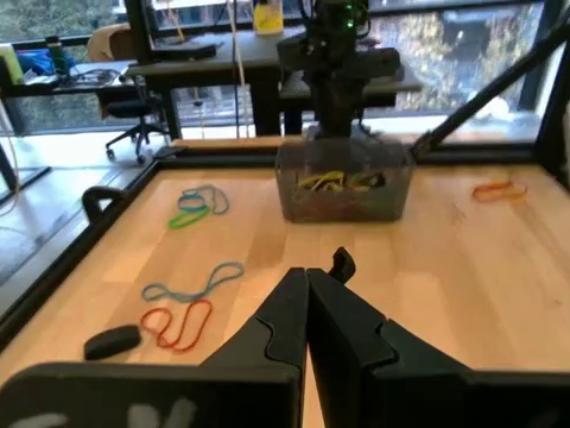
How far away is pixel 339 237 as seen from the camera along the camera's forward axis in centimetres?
54.8

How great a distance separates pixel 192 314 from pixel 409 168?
34.8 centimetres

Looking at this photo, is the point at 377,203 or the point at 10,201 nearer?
the point at 377,203

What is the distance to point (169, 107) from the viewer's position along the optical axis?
2.206 meters

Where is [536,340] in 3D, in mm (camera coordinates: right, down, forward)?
(241, 122, 384)

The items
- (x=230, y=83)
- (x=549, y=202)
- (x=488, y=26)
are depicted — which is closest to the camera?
(x=549, y=202)

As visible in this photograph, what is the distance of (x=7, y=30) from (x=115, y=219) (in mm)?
3711

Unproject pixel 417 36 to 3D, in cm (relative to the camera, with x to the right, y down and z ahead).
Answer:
(103.5, -139.8, 310.6)

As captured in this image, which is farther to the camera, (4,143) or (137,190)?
(4,143)

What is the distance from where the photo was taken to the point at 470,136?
31.41 inches

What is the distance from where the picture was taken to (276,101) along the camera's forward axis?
1.022 m

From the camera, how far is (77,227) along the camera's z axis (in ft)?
7.453

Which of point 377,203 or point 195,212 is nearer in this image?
point 377,203

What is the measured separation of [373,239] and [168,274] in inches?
11.07

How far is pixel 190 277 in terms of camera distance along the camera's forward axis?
48.5cm

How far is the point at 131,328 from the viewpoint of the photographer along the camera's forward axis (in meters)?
0.396

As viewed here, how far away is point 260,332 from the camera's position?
0.221 ft

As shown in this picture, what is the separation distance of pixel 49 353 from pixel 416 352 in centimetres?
44.1

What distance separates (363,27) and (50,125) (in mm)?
3978

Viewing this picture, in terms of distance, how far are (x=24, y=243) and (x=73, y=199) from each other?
0.531m

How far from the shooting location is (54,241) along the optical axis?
2157 millimetres

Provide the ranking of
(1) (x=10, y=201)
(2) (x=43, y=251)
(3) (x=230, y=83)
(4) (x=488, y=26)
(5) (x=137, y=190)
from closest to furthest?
(5) (x=137, y=190)
(3) (x=230, y=83)
(2) (x=43, y=251)
(1) (x=10, y=201)
(4) (x=488, y=26)

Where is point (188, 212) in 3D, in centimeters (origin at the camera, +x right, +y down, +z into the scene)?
(-16.1, -0.3, 62.8)
